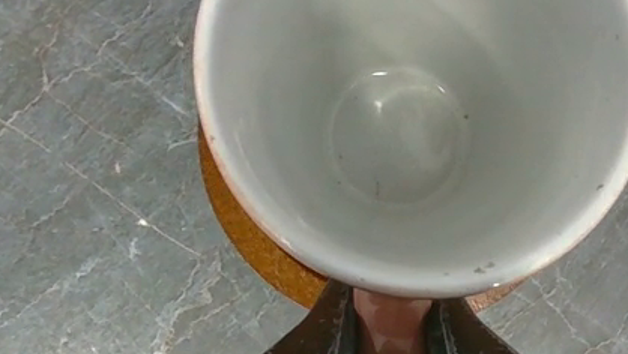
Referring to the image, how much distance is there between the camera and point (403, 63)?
13.8cm

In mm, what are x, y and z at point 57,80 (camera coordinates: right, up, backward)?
(-71, 27, -196)

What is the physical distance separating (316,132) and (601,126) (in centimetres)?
5.9

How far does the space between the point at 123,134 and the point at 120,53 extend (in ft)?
0.076

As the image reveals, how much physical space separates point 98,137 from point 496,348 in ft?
0.461

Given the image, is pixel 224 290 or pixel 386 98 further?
pixel 224 290

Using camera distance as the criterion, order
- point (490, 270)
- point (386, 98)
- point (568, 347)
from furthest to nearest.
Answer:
point (568, 347), point (386, 98), point (490, 270)

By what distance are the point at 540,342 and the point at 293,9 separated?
13.1 cm

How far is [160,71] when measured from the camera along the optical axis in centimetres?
19.5

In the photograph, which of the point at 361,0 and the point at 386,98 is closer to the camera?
the point at 361,0

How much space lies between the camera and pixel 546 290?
7.44 inches

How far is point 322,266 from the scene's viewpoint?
0.092 meters

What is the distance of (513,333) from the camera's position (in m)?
0.189

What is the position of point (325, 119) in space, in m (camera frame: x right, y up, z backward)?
(0.003, 0.012, -0.139)

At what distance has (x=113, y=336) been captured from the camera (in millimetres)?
193

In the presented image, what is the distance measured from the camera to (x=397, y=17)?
126 millimetres

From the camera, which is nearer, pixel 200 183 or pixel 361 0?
pixel 361 0

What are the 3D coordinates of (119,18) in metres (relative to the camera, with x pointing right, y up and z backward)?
(-0.054, 0.045, -0.196)

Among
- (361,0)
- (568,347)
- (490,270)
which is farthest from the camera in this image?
(568,347)

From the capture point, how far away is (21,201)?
196mm

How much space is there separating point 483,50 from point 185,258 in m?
0.109

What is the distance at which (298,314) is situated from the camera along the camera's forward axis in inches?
7.54

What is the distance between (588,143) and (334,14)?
0.169 feet
